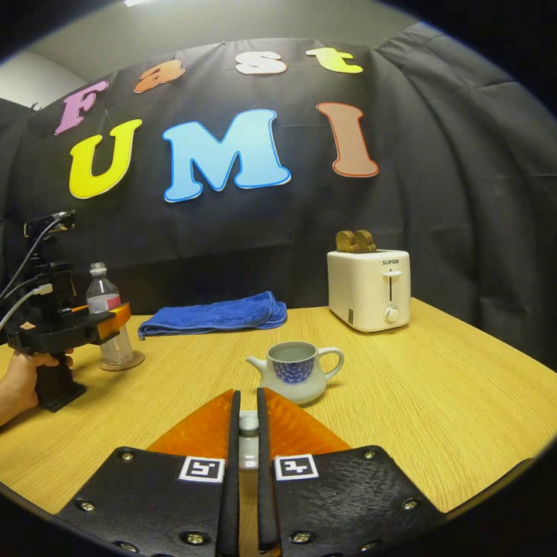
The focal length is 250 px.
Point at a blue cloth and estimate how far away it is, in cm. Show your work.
Pixel: (253, 312)
Opposite edges: (147, 320), (285, 308)
Span in pixels = √((285 − 147)² + (320 − 308)²) = 139 px
Physical span ≈ 35.0 cm
Depth = focal length × physical span ÷ span in pixels = 250 × 35.0 ÷ 139 = 62.9 cm
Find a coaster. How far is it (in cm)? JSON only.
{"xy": [139, 357], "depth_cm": 41.5}
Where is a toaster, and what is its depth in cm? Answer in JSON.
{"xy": [366, 275], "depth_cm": 40.2}
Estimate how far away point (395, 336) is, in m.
0.386
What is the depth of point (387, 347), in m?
0.354
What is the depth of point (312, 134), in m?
0.574
